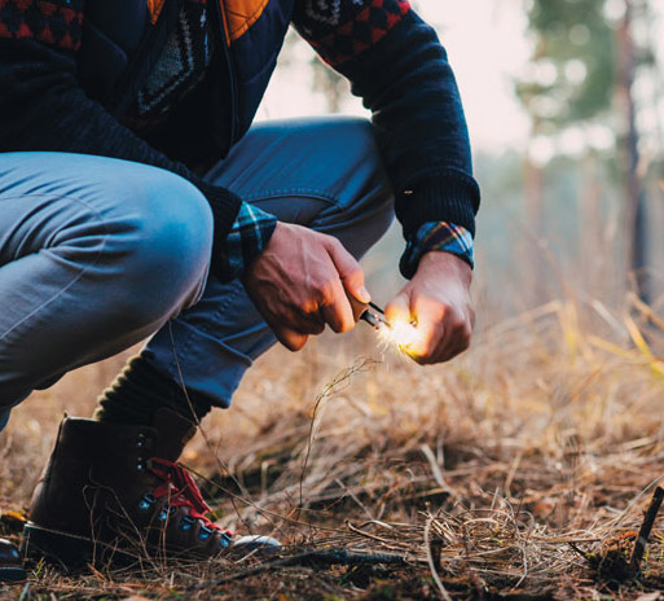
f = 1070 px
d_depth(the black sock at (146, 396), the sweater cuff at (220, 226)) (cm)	17
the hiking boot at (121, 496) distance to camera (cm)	117
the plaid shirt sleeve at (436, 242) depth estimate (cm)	122
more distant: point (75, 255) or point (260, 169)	point (260, 169)
